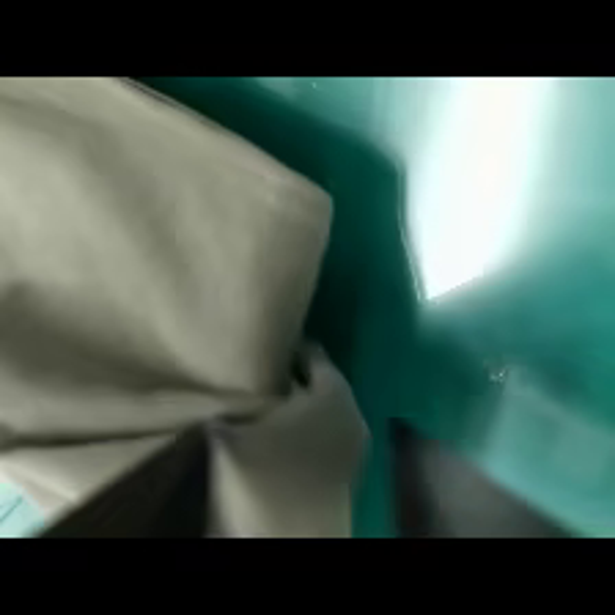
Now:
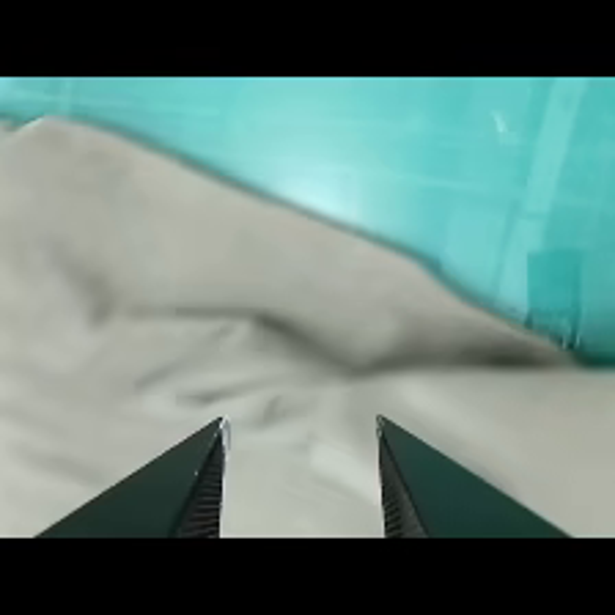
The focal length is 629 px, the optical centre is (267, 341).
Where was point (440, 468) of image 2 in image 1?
on the gripper
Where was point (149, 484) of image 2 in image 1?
on the gripper
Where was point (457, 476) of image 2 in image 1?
on the gripper
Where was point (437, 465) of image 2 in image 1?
on the gripper
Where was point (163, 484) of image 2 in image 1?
on the gripper
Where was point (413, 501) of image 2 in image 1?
on the gripper
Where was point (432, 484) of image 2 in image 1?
on the gripper
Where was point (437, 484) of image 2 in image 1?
on the gripper
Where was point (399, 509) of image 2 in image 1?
on the gripper
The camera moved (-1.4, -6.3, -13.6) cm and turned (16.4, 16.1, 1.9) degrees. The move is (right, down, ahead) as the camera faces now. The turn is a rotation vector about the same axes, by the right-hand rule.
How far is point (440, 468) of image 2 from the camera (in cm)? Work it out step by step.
In image 1: it moves with the camera, so can't triangulate
Estimated depth ≈ 13.0 cm
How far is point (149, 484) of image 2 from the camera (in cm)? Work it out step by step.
In image 1: it moves with the camera, so can't triangulate
Estimated depth ≈ 12.5 cm
